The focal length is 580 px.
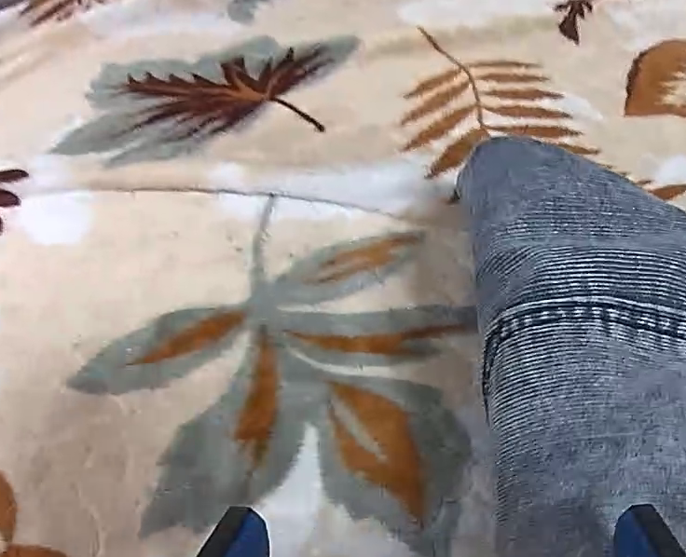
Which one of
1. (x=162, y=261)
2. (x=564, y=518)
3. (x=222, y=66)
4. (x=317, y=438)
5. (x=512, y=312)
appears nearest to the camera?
(x=564, y=518)

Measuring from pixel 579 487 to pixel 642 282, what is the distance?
2.58 inches

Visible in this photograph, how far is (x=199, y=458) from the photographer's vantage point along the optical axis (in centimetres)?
19.0

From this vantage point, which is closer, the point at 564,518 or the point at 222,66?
the point at 564,518

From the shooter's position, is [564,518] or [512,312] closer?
[564,518]

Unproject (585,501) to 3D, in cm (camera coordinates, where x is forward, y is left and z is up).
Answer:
(12.5, -5.9, -5.5)

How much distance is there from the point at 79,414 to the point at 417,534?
13.3 centimetres

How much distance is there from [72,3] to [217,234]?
28.0 centimetres

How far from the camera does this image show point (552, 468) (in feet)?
0.437

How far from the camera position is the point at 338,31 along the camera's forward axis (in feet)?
1.125

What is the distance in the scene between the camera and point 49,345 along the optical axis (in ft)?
0.708

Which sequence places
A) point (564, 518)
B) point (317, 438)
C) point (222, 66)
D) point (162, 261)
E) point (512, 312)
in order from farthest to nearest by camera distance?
point (222, 66)
point (162, 261)
point (317, 438)
point (512, 312)
point (564, 518)

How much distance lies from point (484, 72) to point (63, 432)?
0.294 meters

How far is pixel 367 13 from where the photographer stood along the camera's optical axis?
35.5 cm

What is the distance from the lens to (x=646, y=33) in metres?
0.373

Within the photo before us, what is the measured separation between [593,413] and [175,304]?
16.4cm

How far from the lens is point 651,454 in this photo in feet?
0.420

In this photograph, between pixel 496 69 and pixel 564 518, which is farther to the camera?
pixel 496 69

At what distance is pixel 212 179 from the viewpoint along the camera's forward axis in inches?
10.57

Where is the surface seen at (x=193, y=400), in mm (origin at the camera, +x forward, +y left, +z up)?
(203, 56, -43)

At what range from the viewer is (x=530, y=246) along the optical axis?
0.562ft

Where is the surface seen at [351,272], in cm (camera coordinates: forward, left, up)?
(23.9, -0.4, 0.3)

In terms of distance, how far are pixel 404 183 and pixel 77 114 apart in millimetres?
195
